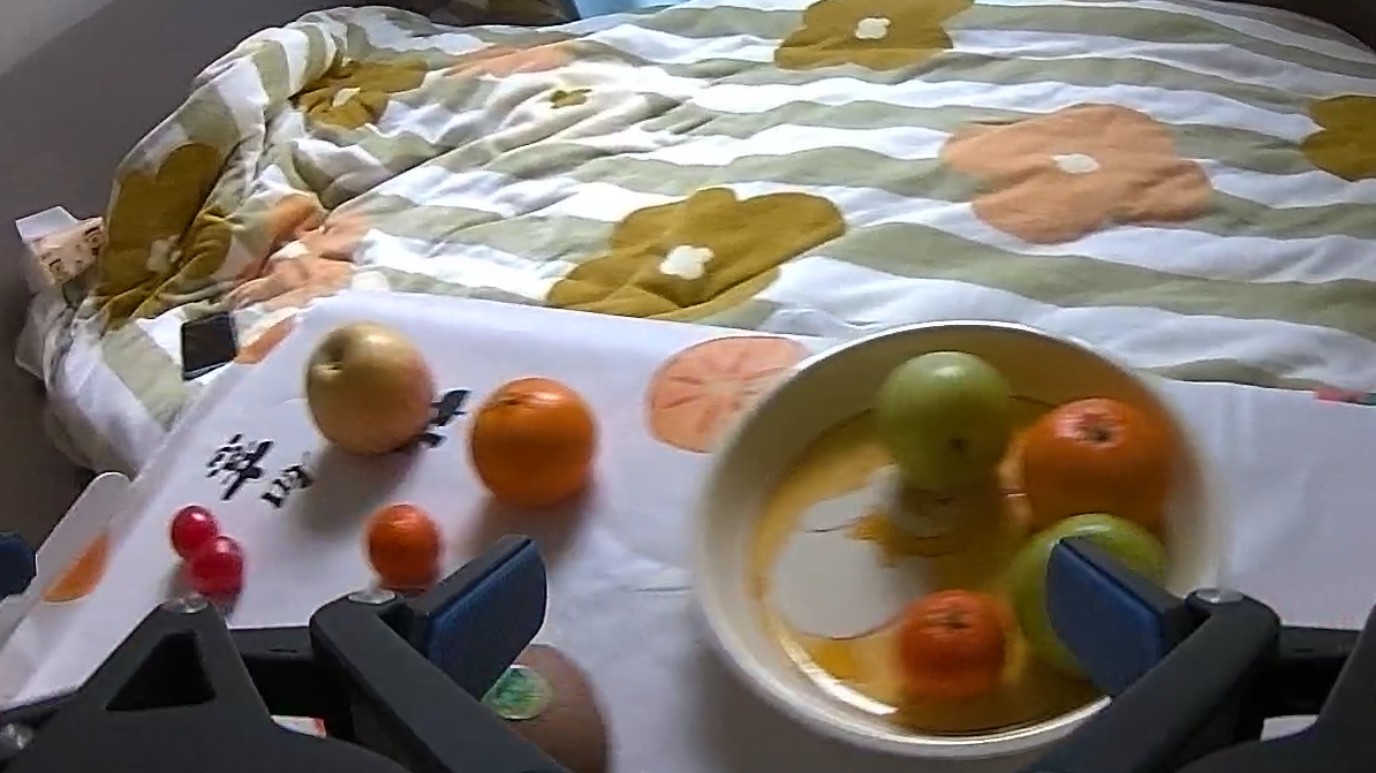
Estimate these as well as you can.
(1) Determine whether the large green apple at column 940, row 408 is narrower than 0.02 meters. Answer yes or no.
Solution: no
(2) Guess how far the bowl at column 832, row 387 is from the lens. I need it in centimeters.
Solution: 37.3
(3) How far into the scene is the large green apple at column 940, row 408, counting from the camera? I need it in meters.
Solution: 0.317
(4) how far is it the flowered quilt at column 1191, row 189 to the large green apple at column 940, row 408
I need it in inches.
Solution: 24.1
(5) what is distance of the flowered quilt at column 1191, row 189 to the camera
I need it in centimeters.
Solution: 78.8
